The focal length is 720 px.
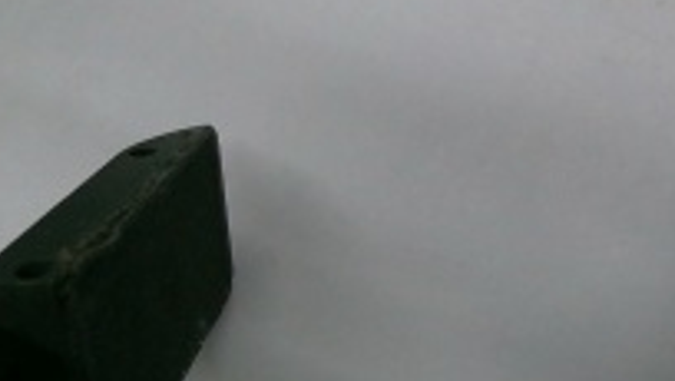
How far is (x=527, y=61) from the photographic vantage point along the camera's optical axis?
155mm

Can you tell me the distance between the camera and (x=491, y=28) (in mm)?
159

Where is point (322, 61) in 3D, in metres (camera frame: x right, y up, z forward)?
(-0.003, 0.029, 0.162)

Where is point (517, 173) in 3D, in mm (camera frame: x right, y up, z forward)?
(37, 3, 145)

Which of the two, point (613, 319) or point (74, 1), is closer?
point (613, 319)

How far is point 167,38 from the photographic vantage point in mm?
169

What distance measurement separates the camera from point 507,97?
0.152 meters

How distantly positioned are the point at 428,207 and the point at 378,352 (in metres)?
0.030

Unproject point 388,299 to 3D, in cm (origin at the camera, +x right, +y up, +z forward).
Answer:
(1.0, -2.1, 13.9)

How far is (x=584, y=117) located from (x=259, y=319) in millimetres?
78

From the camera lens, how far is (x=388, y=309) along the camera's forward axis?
0.139m

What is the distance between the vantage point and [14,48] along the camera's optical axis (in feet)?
0.567

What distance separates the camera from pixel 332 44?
16.3 cm

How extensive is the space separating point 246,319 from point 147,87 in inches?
2.26

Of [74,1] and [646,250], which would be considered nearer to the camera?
[646,250]

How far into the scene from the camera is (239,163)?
15.5 cm

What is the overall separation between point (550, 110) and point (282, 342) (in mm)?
72

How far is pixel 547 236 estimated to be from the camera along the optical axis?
5.48 inches

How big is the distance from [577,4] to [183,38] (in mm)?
90

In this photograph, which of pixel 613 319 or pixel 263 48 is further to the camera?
pixel 263 48

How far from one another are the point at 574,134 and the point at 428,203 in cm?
3.5
